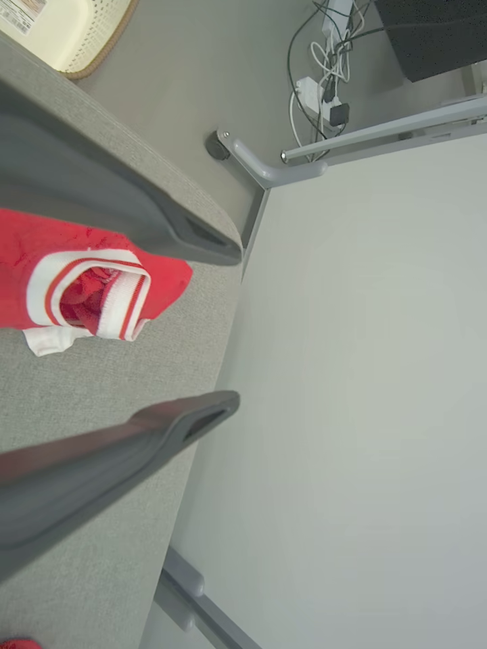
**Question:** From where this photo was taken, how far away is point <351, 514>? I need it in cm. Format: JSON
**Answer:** {"value_cm": 50.2}

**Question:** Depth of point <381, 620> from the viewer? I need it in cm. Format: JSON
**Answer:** {"value_cm": 42.6}

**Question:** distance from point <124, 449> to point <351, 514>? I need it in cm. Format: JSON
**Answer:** {"value_cm": 54.9}

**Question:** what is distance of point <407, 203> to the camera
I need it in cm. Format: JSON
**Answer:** {"value_cm": 63.3}

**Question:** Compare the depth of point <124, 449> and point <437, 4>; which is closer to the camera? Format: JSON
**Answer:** {"value": "point <124, 449>"}

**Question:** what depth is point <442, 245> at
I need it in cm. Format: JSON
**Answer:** {"value_cm": 56.2}

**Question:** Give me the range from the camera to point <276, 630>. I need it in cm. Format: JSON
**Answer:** {"value_cm": 50.7}

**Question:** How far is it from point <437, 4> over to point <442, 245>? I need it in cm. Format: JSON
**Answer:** {"value_cm": 153.5}

